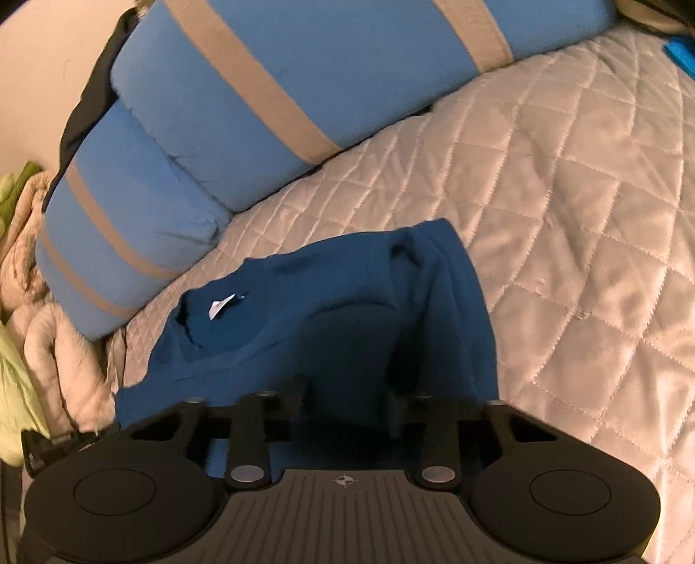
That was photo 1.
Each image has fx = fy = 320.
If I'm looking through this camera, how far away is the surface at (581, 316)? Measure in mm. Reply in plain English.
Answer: Somewhere near 133 mm.
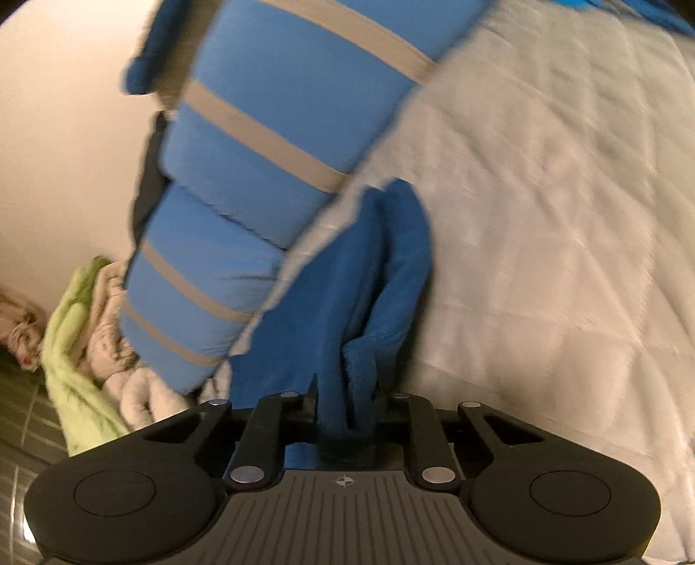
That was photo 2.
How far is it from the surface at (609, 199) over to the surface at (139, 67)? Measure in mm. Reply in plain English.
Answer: I'd say 681 mm.
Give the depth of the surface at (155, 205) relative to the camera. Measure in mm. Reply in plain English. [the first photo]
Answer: 420 mm, roughly.
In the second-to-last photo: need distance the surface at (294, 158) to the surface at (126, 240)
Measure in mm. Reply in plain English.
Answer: About 338 mm, straight-line.
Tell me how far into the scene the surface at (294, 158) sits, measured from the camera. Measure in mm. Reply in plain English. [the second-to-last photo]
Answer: Looks like 351 mm.
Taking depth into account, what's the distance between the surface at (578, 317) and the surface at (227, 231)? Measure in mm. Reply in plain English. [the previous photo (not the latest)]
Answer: That's roughly 458 mm.
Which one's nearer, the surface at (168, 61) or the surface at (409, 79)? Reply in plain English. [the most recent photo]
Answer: Looks like the surface at (409, 79).
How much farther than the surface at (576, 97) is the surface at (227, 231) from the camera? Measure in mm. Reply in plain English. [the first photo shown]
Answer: It's 305 mm deeper.
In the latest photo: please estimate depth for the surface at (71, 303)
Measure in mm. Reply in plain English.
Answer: It's about 822 mm away.
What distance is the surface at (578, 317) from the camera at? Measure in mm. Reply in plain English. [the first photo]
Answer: The camera is 134 mm from the surface at (578, 317).
